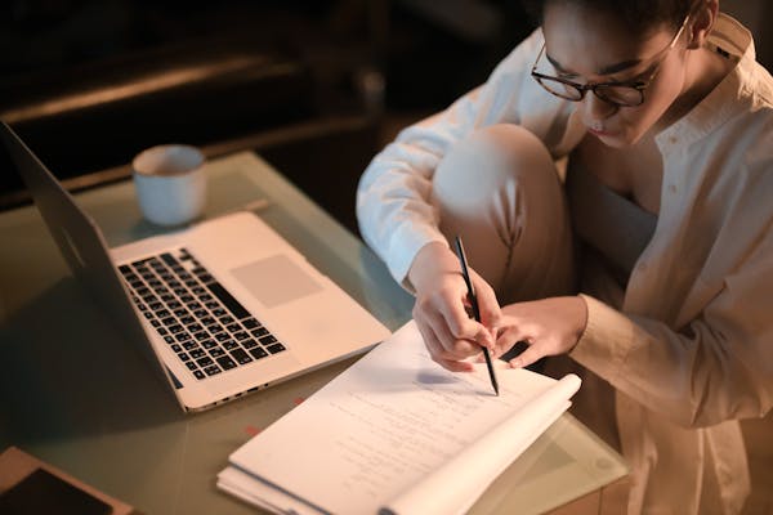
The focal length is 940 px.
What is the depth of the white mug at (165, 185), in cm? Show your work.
Edges: (169, 144), (169, 227)
Physical size ≈ 11.8 cm
Apparent size = 227 − 144 = 83 px
Distance = focal length × physical size ÷ apparent size = 940 × 11.8 ÷ 83 = 133.6 cm
